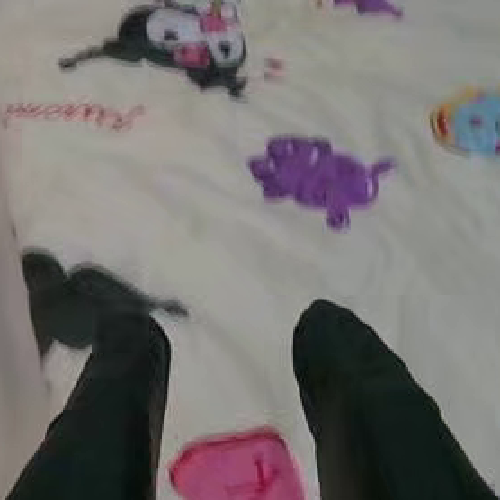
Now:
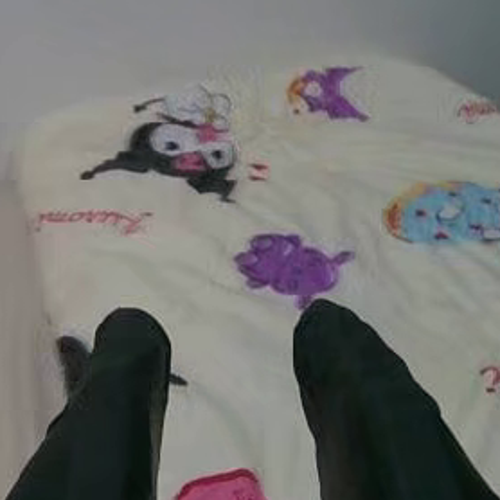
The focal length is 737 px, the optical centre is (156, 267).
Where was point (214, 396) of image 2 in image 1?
[225, 330]
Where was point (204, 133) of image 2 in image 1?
[209, 23]
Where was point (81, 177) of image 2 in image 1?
[60, 65]
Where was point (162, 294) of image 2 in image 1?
[158, 202]
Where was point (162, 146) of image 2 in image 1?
[159, 34]
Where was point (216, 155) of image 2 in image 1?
[224, 48]
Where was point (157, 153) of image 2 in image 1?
[152, 42]
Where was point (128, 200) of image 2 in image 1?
[117, 94]
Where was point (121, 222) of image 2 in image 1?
[107, 119]
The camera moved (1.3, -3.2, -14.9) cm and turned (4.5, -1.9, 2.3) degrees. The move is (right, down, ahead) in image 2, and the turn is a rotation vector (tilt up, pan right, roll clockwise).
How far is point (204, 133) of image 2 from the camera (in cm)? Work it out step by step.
Match in image 1: (209, 23)
Lens distortion: small
With the camera's turn undone = (209, 23) rotated by (-4.5, 1.9, -2.3) degrees = (224, 83)
Disparity in y = 83 - 133 = -50 px
Pixels from centre = 83 - 267 = -184 px
Depth = (focal length · move down - pixels from centre · move ahead) / disparity = (737 · (-3.2) - (-184) · (-14.9)) / (-50) = (-2358.4 - 2741.6) / (-50) = -5100 / (-50) = 102.0 cm
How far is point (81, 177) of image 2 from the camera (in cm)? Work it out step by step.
Match in image 1: (60, 65)
Lens distortion: small
With the camera's turn undone = (60, 65) rotated by (-4.5, 1.9, -2.3) degrees = (80, 130)
Disparity in y = 130 - 177 = -47 px
Pixels from centre = 130 - 267 = -137 px
Depth = (focal length · move down - pixels from centre · move ahead) / disparity = (737 · (-3.2) - (-137) · (-14.9)) / (-47) = (-2358.4 - 2041.3) / (-47) = -4399.7 / (-47) = 93.6 cm
